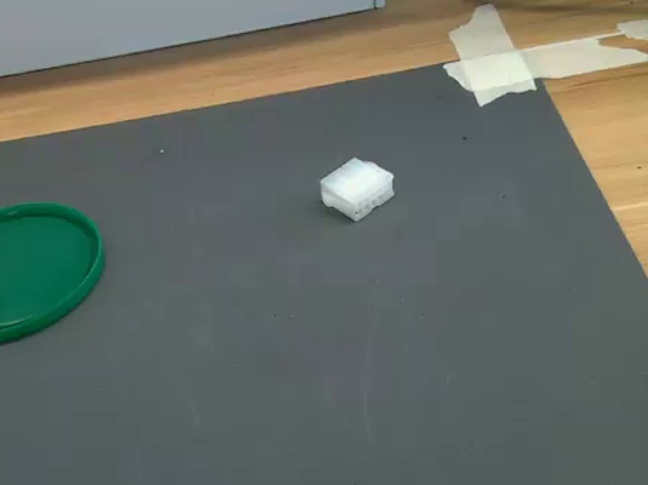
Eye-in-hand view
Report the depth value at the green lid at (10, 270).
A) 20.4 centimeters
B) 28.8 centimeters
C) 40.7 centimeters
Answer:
C)
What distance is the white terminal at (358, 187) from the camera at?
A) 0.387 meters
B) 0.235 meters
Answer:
A)
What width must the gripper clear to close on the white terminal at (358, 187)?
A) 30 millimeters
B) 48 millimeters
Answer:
A)
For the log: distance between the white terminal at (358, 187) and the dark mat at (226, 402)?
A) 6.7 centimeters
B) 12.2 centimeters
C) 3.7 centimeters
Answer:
B)
